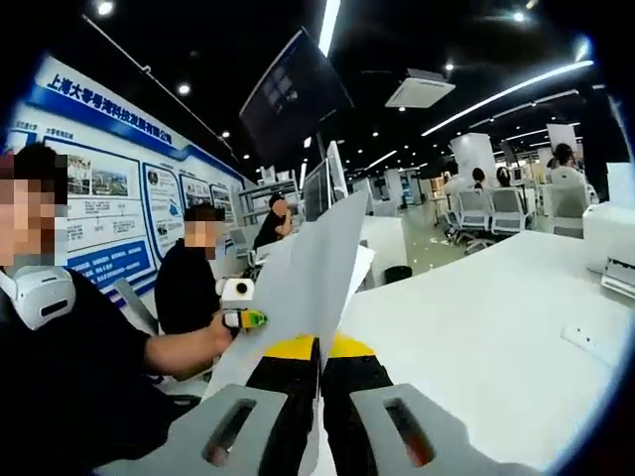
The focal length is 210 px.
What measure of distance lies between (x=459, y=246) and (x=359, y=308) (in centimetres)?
327.6

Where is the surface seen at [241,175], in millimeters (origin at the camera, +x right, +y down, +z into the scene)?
(-2055, -1770, 5136)

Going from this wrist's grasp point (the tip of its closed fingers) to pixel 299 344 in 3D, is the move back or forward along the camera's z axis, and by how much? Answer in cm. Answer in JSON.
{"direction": "back", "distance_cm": 2.9}

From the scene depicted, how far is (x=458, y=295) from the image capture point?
0.374 m

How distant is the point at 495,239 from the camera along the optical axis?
2012 millimetres

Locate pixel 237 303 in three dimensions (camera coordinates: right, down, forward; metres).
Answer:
(-0.144, 0.112, 0.341)

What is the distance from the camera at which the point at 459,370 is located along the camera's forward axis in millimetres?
191

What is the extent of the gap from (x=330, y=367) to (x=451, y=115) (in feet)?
16.810

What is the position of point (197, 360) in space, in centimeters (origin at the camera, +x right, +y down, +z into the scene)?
(-25.2, 25.0, 33.0)

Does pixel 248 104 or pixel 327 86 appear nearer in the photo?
pixel 327 86

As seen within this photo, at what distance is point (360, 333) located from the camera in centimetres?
35.9

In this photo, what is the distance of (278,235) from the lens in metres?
2.489

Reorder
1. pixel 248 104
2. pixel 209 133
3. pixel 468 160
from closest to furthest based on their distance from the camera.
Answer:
1. pixel 248 104
2. pixel 209 133
3. pixel 468 160

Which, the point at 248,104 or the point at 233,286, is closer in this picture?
the point at 233,286

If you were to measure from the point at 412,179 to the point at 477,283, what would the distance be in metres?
4.968

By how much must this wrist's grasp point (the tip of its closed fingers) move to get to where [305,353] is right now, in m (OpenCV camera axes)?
(-0.018, -0.001, -0.038)

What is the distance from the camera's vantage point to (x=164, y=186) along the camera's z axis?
1.777 meters

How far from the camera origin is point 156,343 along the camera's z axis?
0.325 m

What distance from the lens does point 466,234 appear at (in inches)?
105.33

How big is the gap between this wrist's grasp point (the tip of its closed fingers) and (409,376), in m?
0.194

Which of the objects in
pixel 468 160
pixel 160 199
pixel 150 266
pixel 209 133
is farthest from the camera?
pixel 468 160

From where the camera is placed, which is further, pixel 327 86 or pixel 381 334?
pixel 327 86

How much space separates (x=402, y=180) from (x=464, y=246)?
2.556 metres

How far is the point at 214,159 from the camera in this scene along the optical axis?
3517 mm

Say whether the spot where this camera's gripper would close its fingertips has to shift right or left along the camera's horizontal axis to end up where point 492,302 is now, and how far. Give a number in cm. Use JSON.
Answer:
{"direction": "right", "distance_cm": 33.4}

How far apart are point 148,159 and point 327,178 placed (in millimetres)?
2066

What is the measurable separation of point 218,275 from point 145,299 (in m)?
1.559
